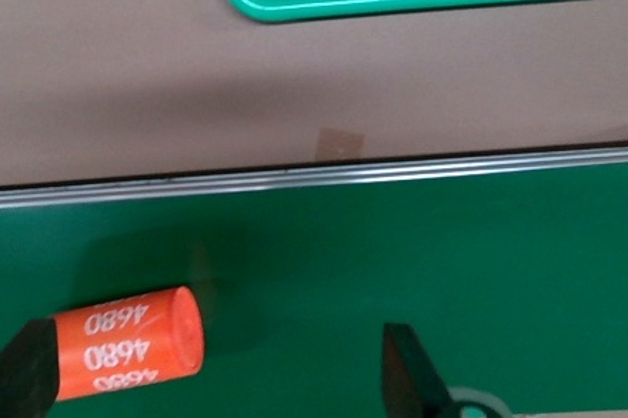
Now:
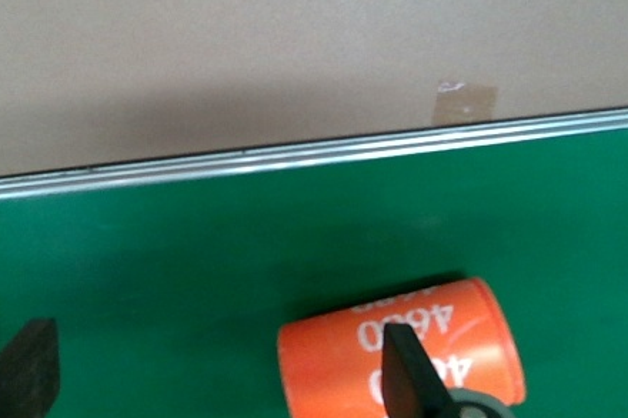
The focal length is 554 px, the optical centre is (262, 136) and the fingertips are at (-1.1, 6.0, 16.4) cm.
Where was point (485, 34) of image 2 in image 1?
[353, 95]
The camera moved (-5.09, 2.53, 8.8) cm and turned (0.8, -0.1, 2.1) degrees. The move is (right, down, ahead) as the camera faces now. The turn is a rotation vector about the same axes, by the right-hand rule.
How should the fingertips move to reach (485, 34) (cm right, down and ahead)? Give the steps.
Match in image 1: (353, 95)
Lens distortion: small
Without the rotation = (353, 95) rotated by (-0.8, 0.1, -2.1) degrees = (352, 99)
Shift in x = 352 - 485 = -133 px
Pixels from centre = 352 - 262 = 90 px
Depth = (focal length × move right - pixels from centre × move ahead) / shift = (554 × (-5.09) - 90 × 8.8) / (-133) = (-2819.86 - 792) / (-133) = -3611.86 / (-133) = 27.2 cm
Right of the camera = (x - centre x) × depth / focal length = (485 - 262) × 27.2 / 554 = 10.9 cm
Down from the camera = (y - centre y) × depth / focal length = (34 - 136) × 27.2 / 554 = -5.0 cm
From the fingertips = (right, down, depth) - fingertips = (10.9, -5.0, 27.2) - (-1.1, 6.0, 16.4) = (12.0, -11.0, 10.8) cm
Between the fingers? no
